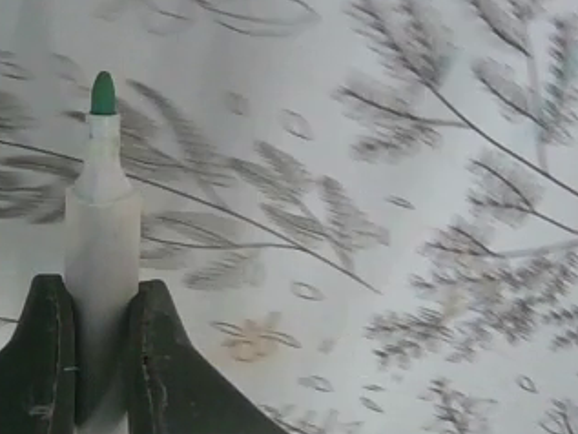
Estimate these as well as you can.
Q: If you measured straight from the point at [418, 154] to the white pen @ [103, 234] with a ruler, what would you get? No need to be exact. Use a full sentence.
A: Measured point to point, the point at [418, 154] and the white pen @ [103, 234] are 3in apart.
Q: Report the depth difference of the point at [573, 398] with respect to the point at [139, 285]. No need to be exact. Use a full sentence.
A: The point at [573, 398] is more remote from the camera than the point at [139, 285] by 3in.
Q: What's the z-distance of the white pen @ [103, 234] from the camera? No need to be exact. Tell me briefly.
A: The camera depth at the white pen @ [103, 234] is 5in.
Q: what is distance of the point at [283, 338] to the camera
No need to be exact. Use a full sentence.
A: The picture puts the point at [283, 338] at a depth of 7in.
Q: Is the point at [418, 154] out past 5.2in from the camera? True or false?
A: true
